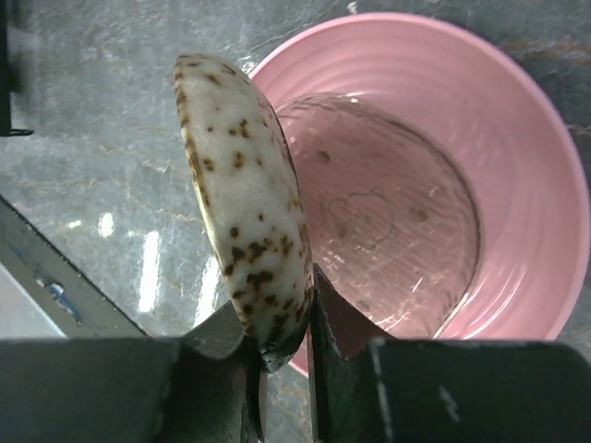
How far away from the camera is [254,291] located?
0.07 metres

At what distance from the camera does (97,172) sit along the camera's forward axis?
363 millimetres

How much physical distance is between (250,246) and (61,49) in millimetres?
404

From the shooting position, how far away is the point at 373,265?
20.5 centimetres

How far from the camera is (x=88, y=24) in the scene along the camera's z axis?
0.32m

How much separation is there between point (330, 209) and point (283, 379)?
0.14 meters

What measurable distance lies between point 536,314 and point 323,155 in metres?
0.13

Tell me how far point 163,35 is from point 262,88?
0.12 m

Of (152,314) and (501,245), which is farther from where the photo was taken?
(152,314)

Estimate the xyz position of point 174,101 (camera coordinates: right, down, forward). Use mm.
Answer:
(-93, -94, 279)

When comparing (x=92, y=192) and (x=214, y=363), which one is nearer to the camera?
(x=214, y=363)

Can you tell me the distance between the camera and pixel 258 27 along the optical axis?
223 mm

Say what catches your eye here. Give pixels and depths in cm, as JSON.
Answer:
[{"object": "pink plate", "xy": [518, 202], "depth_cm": 15.7}, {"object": "grey speckled bowl", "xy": [245, 202], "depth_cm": 6.6}]

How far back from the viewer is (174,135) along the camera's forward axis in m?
0.29

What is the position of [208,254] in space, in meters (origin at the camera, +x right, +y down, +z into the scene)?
(-0.069, 0.026, 0.293)

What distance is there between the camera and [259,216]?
6.8cm

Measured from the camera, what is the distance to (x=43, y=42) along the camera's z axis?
0.37 m
